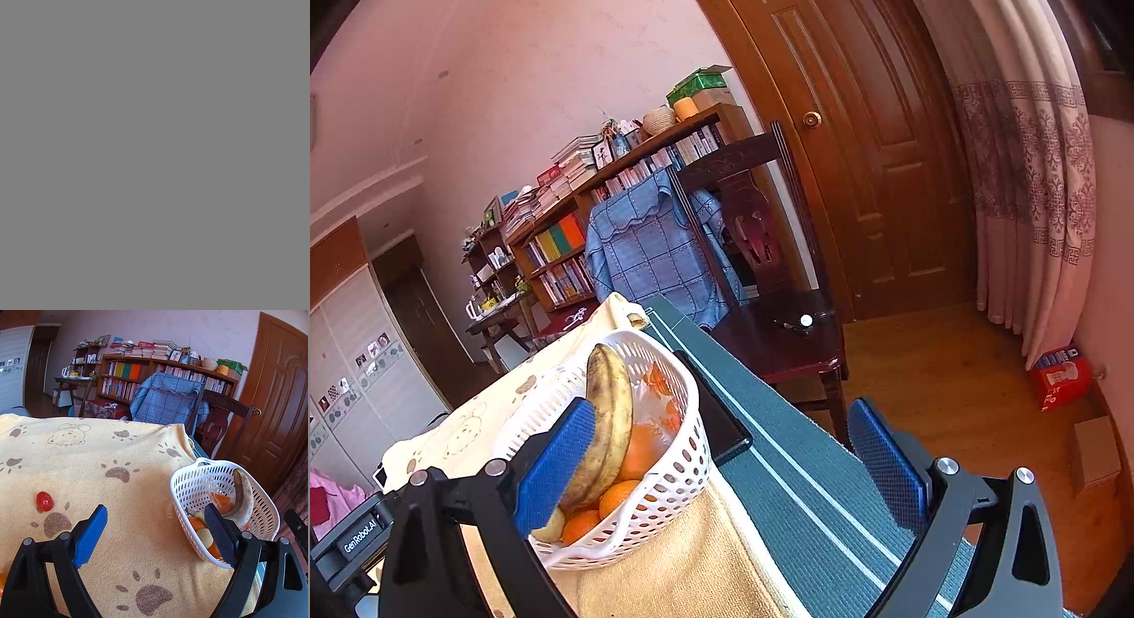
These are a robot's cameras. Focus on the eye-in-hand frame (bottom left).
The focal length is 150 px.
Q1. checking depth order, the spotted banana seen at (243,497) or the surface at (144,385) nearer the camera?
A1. Out of the spotted banana seen at (243,497) and the surface at (144,385), closest to the camera is the spotted banana seen at (243,497).

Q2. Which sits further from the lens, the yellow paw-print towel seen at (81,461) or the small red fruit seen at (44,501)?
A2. Given the small red fruit seen at (44,501) and the yellow paw-print towel seen at (81,461), the farther one from the lens is the yellow paw-print towel.

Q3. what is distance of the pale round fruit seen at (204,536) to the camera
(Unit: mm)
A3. In camera coordinates, the pale round fruit seen at (204,536) has a depth of 158 mm.

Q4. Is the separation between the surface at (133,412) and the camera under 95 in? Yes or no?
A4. Yes.

